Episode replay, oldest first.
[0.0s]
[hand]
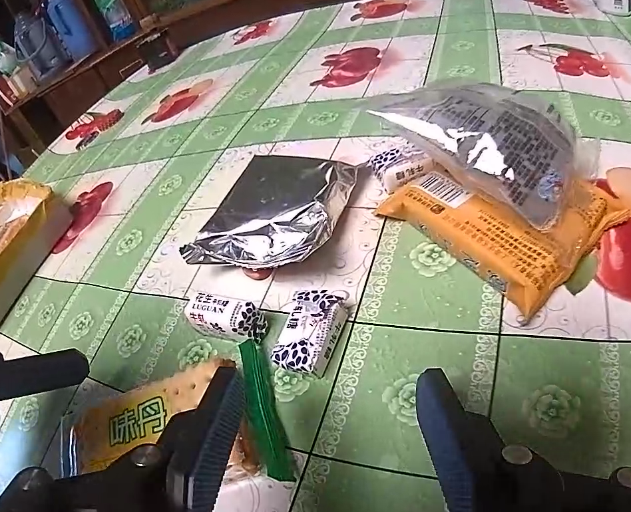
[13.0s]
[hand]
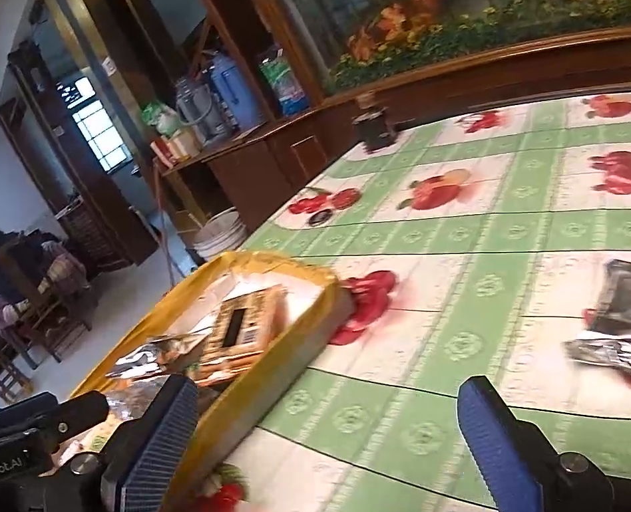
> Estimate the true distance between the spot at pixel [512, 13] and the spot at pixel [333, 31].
660 mm.
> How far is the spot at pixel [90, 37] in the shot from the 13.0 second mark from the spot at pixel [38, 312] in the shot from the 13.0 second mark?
2145 mm.
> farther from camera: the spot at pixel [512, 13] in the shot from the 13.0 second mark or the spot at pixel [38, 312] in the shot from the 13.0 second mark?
The spot at pixel [38, 312] in the shot from the 13.0 second mark.
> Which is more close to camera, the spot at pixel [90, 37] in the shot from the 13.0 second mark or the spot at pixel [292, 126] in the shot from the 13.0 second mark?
The spot at pixel [292, 126] in the shot from the 13.0 second mark.
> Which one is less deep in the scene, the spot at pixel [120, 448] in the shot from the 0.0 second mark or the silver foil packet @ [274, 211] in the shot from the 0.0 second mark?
The spot at pixel [120, 448] in the shot from the 0.0 second mark.
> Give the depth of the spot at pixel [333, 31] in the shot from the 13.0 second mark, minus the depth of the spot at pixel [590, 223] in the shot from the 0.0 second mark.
1227 mm.
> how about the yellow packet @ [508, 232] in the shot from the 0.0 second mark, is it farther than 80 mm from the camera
Yes.
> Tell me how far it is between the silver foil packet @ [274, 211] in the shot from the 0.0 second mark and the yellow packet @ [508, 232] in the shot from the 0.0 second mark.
106 mm.
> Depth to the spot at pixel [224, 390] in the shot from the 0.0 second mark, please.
104 mm.
